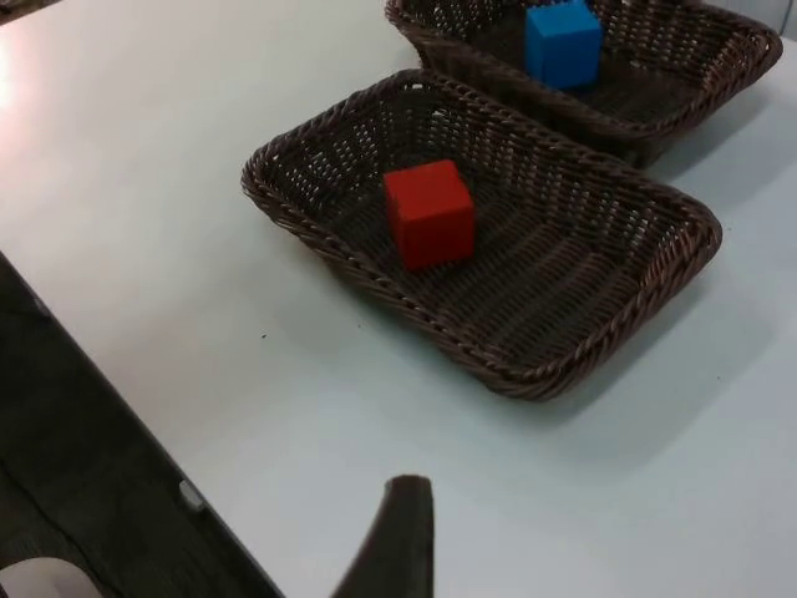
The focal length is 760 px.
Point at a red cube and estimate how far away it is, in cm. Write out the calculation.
Location: (430, 206)
Edges: (420, 166), (442, 262)
Apparent size = sqrt((442 - 420)**2 + (262 - 166)**2) = 98 px
Actual size ~ 6.8 cm
Distance from the camera = focal length * actual size / apparent size = 760 * 6.8 / 98 = 52.7 cm
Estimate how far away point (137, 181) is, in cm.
64.0
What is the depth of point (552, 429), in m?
0.46
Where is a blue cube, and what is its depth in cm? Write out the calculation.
Location: (563, 31)
Edges: (526, 44), (600, 44)
Apparent size = 600 - 526 = 74 px
Actual size ~ 6.1 cm
Distance from the camera = focal length * actual size / apparent size = 760 * 6.1 / 74 = 62.6 cm
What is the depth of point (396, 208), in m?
0.51
